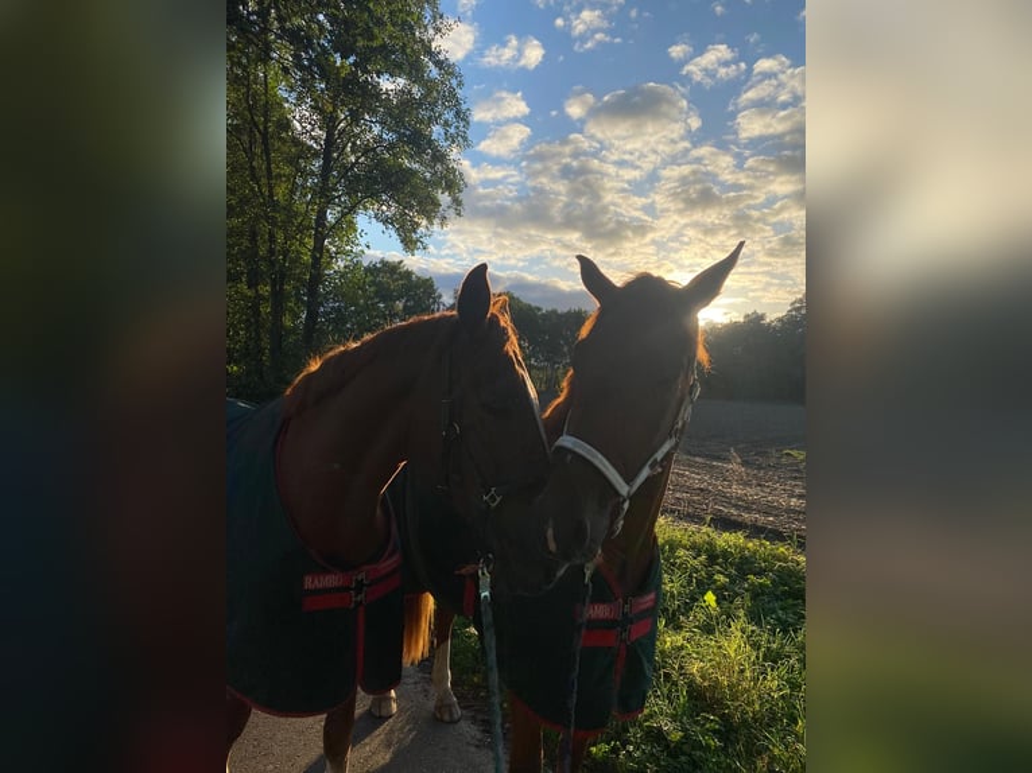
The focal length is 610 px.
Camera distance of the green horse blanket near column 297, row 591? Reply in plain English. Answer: Depth: 1.39 m.
